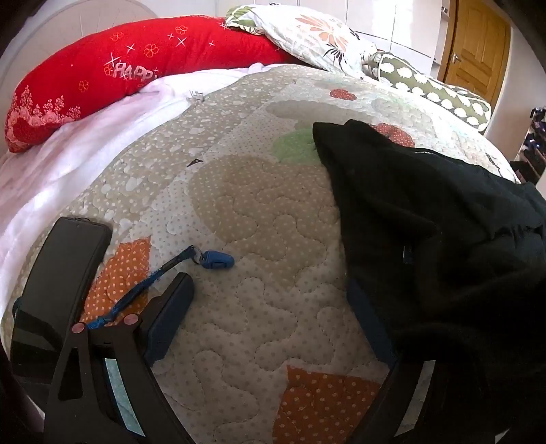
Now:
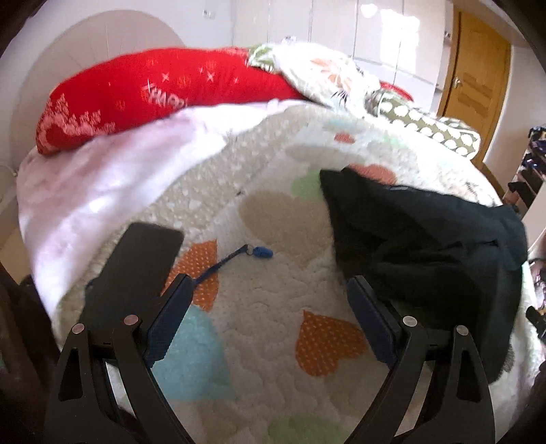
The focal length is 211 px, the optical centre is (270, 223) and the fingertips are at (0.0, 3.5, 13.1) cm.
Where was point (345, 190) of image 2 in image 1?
[352, 149]
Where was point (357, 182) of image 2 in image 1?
[368, 140]
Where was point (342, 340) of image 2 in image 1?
[355, 413]
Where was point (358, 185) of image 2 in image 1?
[371, 144]
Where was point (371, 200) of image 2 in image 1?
[392, 165]
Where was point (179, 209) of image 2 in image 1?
[114, 193]
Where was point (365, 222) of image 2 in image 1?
[393, 198]
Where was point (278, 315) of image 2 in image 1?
[241, 377]
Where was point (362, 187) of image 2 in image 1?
[377, 146]
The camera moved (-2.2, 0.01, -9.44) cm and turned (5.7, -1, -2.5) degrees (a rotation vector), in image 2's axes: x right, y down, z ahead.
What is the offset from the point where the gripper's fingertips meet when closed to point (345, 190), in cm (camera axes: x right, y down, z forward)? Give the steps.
Same point in image 1: (352, 149)
Lens distortion: too large to triangulate
Depth ≈ 26.7 cm
Right of the camera ≈ 10.0 cm
Down from the camera ≈ -4.5 cm
Offset = (right, down, depth) − fingertips = (10.0, -4.5, 26.7) − (0.0, 3.5, 13.1) = (10.0, -8.0, 13.6) cm
Between the fingers? no
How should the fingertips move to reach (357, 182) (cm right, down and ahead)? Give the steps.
Same point in image 1: (368, 140)
Lens distortion: too large to triangulate
Depth ≈ 26.7 cm
Right of the camera ≈ 11.8 cm
Down from the camera ≈ -5.5 cm
Offset = (right, down, depth) − fingertips = (11.8, -5.5, 26.7) − (0.0, 3.5, 13.1) = (11.8, -9.0, 13.6) cm
Between the fingers? no
